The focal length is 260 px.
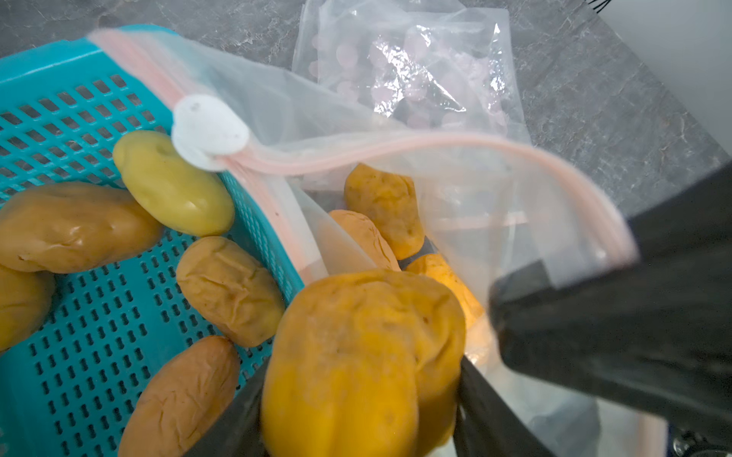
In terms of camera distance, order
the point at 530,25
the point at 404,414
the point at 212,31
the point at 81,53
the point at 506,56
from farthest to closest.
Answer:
the point at 530,25
the point at 506,56
the point at 212,31
the point at 81,53
the point at 404,414

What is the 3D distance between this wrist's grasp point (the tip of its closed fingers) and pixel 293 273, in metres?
0.051

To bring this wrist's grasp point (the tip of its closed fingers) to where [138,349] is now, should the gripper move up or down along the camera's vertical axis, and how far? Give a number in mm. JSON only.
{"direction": "down", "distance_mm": 42}

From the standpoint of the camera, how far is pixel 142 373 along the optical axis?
0.680 ft

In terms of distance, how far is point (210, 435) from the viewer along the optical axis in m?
0.062

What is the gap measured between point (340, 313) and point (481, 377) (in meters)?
0.048

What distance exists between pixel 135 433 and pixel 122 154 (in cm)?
17.5

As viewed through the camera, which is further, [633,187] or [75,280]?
[633,187]

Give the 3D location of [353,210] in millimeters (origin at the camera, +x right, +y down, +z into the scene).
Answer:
(-9, -17, 227)

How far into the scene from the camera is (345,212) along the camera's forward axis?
0.688ft

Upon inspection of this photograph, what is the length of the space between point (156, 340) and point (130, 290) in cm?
4.8

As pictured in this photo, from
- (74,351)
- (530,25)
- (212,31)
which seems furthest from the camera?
(530,25)

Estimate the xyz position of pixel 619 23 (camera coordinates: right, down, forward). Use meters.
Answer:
(0.424, -0.322, 0.423)

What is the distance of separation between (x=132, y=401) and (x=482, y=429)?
0.857 feet

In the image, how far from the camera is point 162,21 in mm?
310

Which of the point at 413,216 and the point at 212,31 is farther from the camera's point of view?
the point at 212,31

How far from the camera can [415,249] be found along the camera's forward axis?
223 millimetres

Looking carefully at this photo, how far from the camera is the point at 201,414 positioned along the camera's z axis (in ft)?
0.533

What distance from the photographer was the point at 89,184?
0.666 ft

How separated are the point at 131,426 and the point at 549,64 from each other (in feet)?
1.859

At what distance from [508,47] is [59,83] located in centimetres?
47.8

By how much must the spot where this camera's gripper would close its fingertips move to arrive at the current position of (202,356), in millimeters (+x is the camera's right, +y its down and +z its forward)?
(-110, 30, 80)

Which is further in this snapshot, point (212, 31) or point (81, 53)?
point (212, 31)

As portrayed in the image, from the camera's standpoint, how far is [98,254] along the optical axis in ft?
0.608

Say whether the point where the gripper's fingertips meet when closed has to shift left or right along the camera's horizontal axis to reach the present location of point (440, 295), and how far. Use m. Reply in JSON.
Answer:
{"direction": "right", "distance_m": 0.025}

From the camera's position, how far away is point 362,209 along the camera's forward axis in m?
0.222

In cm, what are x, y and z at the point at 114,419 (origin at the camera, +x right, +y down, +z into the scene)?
(-19.2, 13.6, 19.6)
